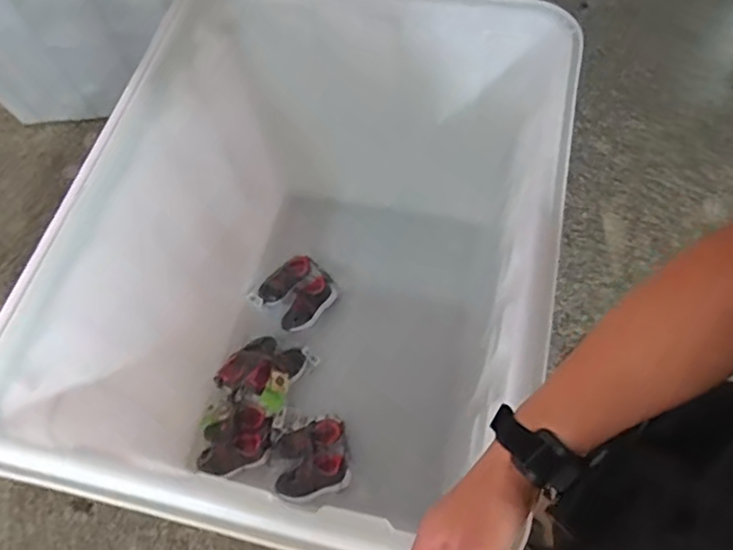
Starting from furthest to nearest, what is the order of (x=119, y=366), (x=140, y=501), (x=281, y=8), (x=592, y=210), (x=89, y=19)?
(x=592, y=210), (x=89, y=19), (x=281, y=8), (x=119, y=366), (x=140, y=501)

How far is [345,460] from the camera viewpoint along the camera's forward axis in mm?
1290

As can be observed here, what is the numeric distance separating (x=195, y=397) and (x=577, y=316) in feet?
3.178

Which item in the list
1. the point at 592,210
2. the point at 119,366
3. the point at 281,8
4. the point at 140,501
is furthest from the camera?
the point at 592,210

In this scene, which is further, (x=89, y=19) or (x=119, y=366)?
(x=89, y=19)

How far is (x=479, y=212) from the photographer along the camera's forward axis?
148.3 centimetres

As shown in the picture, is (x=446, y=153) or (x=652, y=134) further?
(x=652, y=134)

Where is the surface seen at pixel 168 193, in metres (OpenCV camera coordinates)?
(-0.391, -0.161, 1.137)

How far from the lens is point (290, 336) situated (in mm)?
1445

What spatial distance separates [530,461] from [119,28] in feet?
4.892

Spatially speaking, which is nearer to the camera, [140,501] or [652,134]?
[140,501]

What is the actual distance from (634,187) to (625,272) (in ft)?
0.952

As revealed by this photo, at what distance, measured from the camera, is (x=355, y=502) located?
1.240 metres

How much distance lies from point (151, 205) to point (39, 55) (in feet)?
2.525

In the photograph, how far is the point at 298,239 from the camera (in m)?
1.636

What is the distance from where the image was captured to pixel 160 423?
47.42 inches

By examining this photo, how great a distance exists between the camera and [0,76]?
161.0 centimetres

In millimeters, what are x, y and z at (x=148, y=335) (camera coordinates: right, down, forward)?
(-428, 119, 1135)

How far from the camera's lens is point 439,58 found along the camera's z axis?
1.135 m

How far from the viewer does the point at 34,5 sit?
55.40 inches

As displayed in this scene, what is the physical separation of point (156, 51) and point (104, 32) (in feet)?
1.786

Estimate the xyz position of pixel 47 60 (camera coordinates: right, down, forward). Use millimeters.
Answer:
(-857, -576, 1550)

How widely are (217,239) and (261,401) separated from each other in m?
0.383
